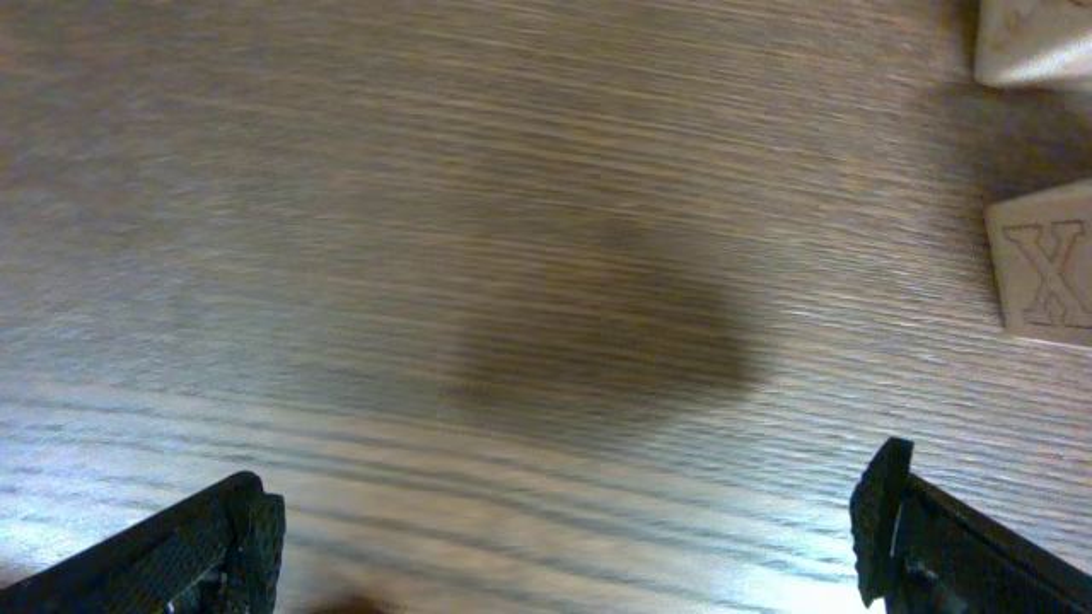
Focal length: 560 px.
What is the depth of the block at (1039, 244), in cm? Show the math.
Actual size: about 2.9 cm
Edge pixels: (1039, 193), (1039, 338)
Size in pixels = 338 - 193 = 145 px
Depth = focal length * actual size / size in pixels = 560 * 2.9 / 145 = 11.2 cm
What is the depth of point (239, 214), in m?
0.123
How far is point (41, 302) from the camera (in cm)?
12.6
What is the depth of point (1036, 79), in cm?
11.0
